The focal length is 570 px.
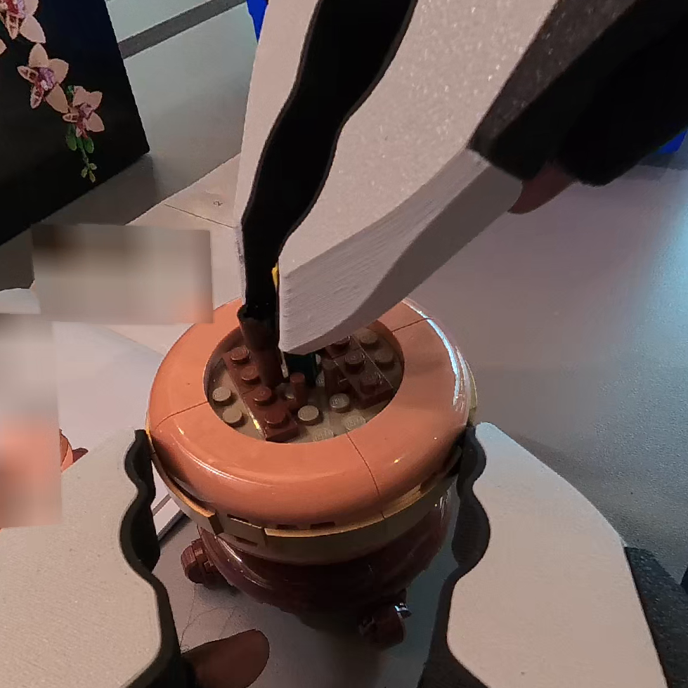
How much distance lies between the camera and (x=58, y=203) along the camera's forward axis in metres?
0.370

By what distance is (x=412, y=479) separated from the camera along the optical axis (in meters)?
0.115

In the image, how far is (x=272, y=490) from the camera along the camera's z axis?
0.364ft

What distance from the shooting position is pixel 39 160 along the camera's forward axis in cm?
35.2

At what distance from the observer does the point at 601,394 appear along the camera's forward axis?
224 millimetres

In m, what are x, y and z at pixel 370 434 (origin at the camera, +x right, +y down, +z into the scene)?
(0.006, 0.020, 0.120)

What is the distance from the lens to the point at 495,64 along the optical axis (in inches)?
3.24

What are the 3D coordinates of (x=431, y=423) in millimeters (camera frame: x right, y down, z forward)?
(18, 18, 122)

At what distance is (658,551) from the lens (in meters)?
0.171

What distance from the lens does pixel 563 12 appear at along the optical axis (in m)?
0.077

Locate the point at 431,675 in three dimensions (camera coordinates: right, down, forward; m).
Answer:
(0.012, 0.044, 0.067)

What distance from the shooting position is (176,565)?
0.174 m
